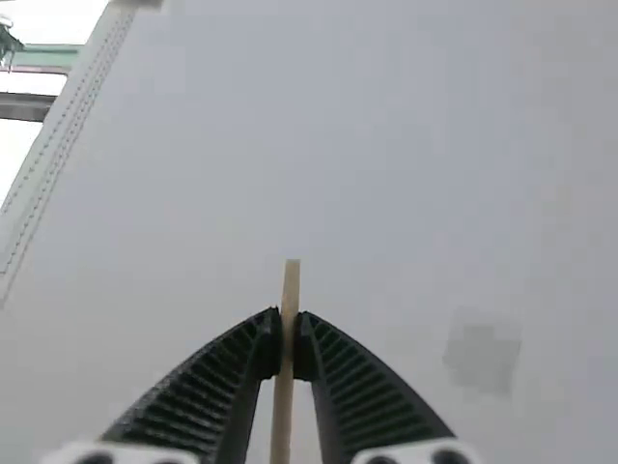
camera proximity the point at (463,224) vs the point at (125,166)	The point at (463,224).
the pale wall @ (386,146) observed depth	43.7 cm.
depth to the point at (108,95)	51.5 cm.
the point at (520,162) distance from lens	41.0 cm.
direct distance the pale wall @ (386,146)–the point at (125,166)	27.9 cm.
